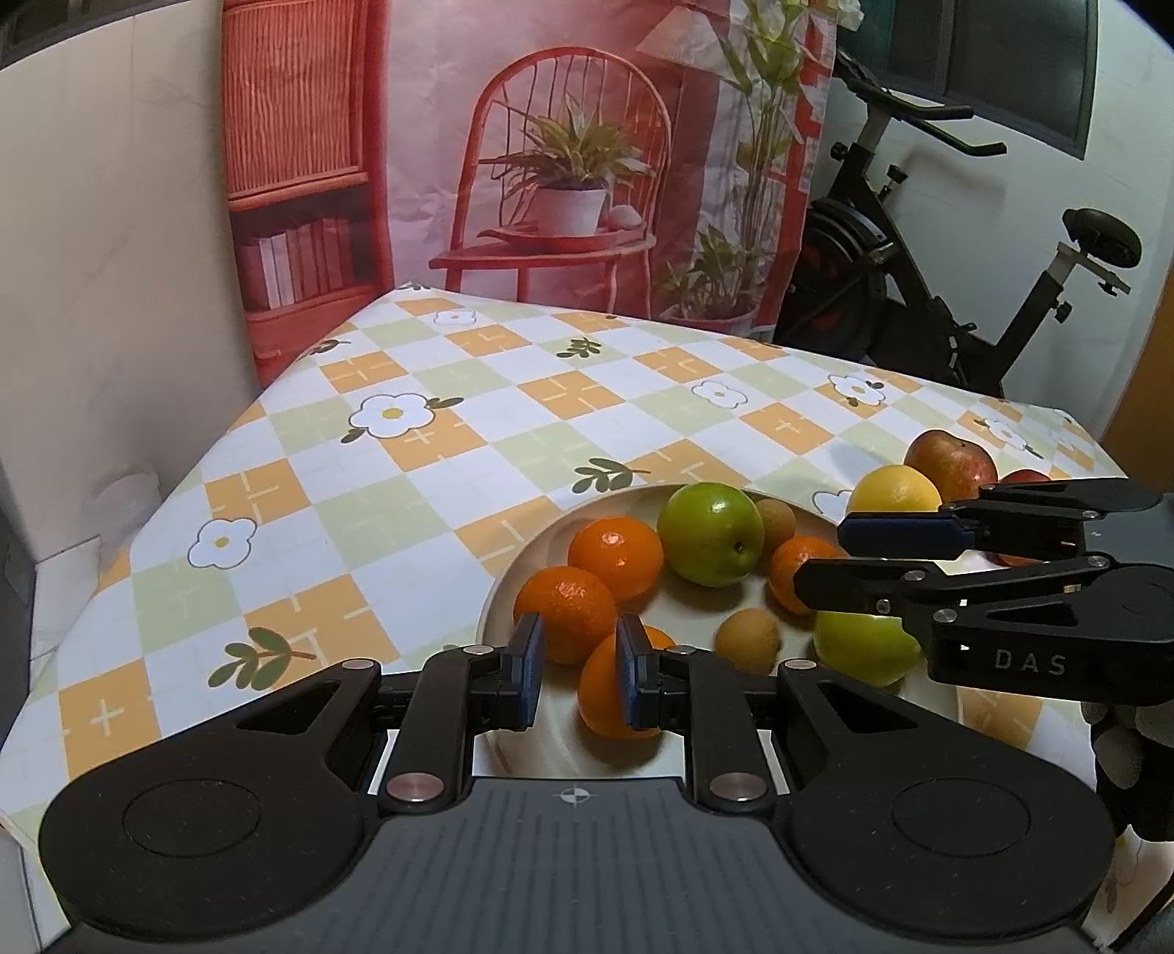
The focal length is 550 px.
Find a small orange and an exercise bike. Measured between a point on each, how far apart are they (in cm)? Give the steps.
Small orange: pixel (621, 551), depth ≈ 21.6 cm
Exercise bike: pixel (837, 310), depth ≈ 128.4 cm
Difference in the image plane ≈ 85.0 cm
Depth difference = 128.4 - 21.6 = 106.8 cm
Straight-line distance = √(difference in the image plane² + depth difference²) = √(85.0² + 106.8²) = 136.5 cm
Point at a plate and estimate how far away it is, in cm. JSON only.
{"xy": [560, 746], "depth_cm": 17.7}
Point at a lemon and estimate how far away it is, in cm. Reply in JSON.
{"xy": [890, 488], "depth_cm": 24.6}
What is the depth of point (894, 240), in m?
1.093
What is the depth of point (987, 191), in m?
0.993
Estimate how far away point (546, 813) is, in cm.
5.6
